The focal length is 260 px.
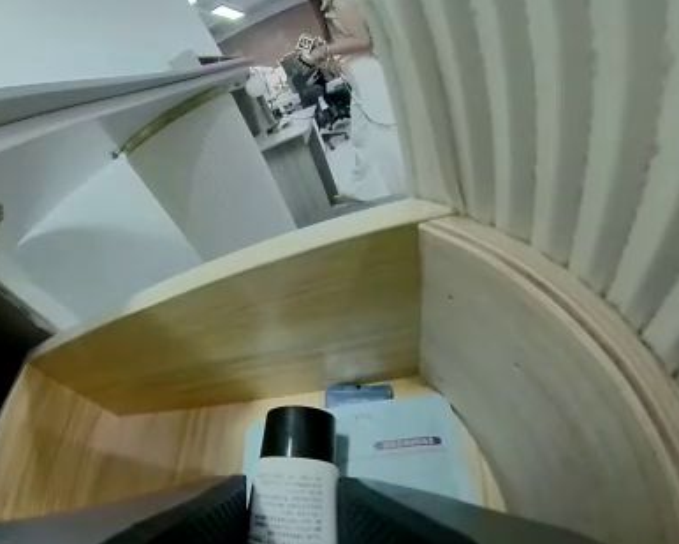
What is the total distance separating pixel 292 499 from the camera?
7.1 cm

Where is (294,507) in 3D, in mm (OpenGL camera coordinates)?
(-13, -82, -69)

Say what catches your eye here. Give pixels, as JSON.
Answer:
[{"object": "pale blue flat pack", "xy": [408, 449]}]

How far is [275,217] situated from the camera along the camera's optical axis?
2.603 feet

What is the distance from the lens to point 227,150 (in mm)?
643

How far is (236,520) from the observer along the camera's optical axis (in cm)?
6.1

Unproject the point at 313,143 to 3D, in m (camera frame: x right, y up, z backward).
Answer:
(-0.137, 0.793, -1.646)

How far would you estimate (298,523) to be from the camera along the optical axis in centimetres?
6.5

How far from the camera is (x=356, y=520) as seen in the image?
6.4 centimetres

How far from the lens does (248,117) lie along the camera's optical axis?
5.397ft

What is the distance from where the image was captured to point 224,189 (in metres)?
0.66
